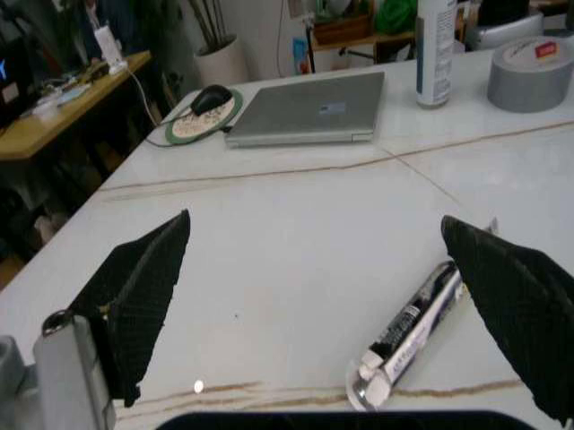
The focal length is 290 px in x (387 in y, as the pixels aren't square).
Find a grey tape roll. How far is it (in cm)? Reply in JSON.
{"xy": [529, 76], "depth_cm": 41.8}
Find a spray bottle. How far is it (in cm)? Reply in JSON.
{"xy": [438, 41], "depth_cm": 44.8}
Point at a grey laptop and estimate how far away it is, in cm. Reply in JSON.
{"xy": [305, 107], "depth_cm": 59.5}
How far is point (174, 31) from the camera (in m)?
2.78
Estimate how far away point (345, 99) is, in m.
0.57
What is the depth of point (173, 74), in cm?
249.0
